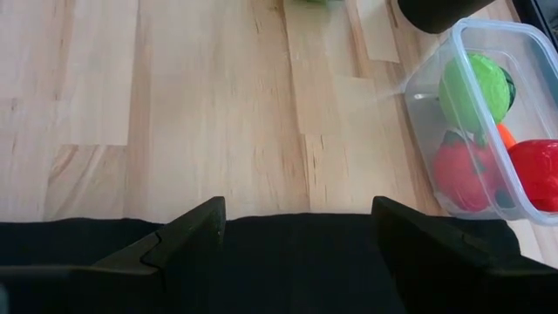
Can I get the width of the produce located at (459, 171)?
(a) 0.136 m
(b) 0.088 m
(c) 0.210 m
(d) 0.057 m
d
